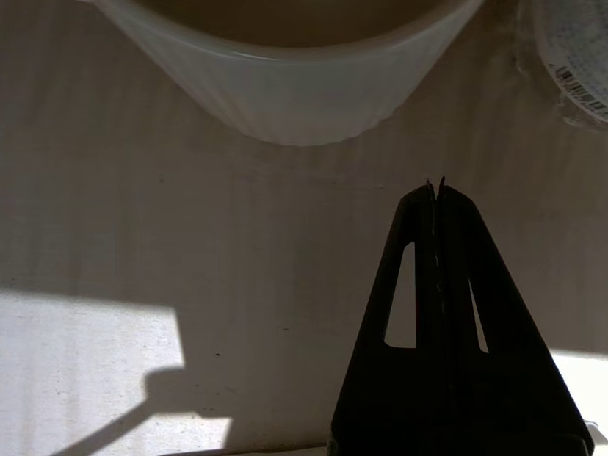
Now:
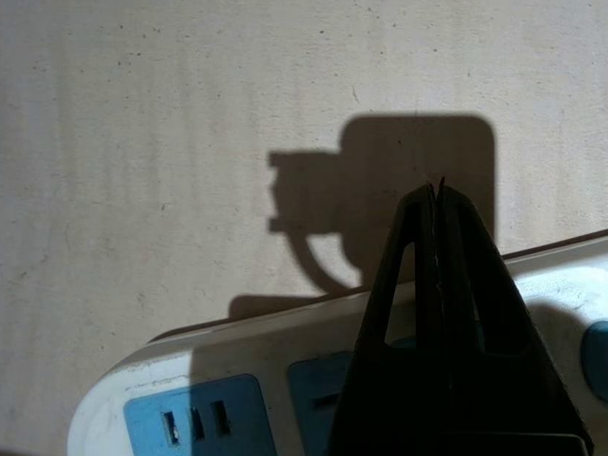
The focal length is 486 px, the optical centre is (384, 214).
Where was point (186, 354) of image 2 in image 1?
out of view
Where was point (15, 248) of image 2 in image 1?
out of view
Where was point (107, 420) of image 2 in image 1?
out of view
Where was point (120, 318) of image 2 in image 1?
out of view
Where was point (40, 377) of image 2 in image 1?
out of view
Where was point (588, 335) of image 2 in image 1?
out of view
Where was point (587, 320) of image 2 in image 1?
out of view
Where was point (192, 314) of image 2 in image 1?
out of view
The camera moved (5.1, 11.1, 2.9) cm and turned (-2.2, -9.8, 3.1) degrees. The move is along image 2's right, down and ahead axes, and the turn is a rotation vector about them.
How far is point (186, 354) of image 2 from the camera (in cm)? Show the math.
Same point in image 1: out of view, so can't triangulate
Estimated depth ≈ 12.5 cm
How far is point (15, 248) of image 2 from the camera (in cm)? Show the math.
Same point in image 1: out of view, so can't triangulate
Estimated depth ≈ 15.8 cm
